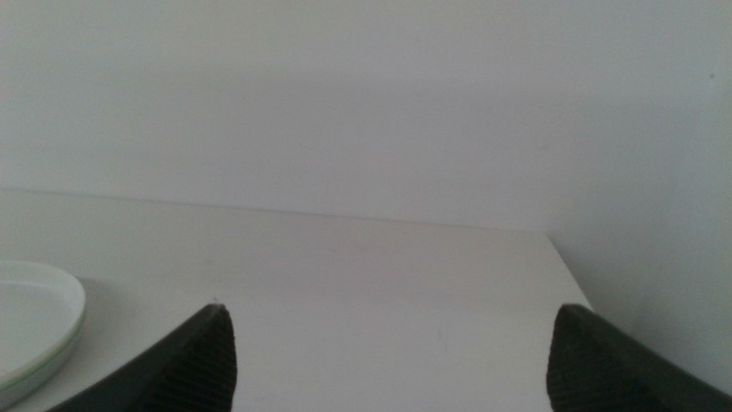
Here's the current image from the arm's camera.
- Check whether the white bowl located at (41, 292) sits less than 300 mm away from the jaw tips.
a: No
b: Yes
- a
